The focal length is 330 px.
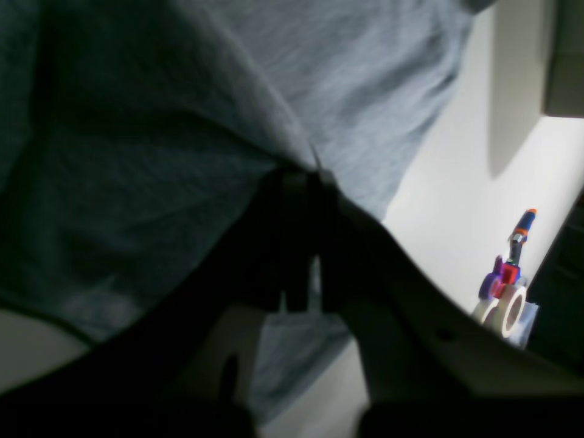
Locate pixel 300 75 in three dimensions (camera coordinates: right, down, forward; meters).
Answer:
(0.005, -0.078, 0.182)

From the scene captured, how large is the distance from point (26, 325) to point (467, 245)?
1.603 feet

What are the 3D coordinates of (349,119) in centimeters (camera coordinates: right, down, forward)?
(3.8, -6.5, 21.6)

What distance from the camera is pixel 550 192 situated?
0.776m

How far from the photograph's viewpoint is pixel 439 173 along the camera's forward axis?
337 millimetres

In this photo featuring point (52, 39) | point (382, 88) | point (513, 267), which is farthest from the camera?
point (513, 267)

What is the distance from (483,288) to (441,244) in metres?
0.265

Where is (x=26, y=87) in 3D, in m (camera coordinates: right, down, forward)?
(-0.080, -0.040, 0.105)

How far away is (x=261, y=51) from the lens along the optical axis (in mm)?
163

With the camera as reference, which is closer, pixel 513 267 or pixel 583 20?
pixel 583 20

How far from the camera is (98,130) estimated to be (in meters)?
0.117

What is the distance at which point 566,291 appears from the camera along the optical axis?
120.45 inches

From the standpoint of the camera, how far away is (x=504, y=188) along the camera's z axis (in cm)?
51.1

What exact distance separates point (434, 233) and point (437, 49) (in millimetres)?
206

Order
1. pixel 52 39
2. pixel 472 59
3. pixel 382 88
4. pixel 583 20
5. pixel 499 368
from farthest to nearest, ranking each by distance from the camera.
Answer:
pixel 583 20
pixel 472 59
pixel 382 88
pixel 52 39
pixel 499 368

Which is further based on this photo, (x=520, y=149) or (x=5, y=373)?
(x=520, y=149)

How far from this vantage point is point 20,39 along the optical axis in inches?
3.89

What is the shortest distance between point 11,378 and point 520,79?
0.551m

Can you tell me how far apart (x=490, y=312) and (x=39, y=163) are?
28.68 inches

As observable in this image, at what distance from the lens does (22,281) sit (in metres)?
0.121

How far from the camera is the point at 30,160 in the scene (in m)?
0.111

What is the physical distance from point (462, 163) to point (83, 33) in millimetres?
372

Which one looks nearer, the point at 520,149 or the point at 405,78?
the point at 405,78
